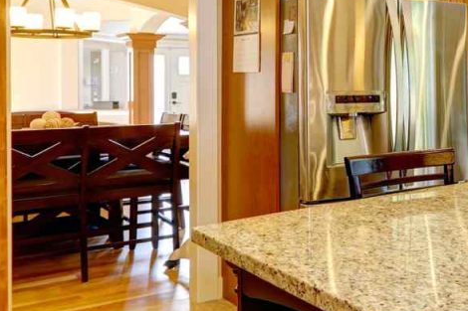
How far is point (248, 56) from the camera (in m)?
3.137
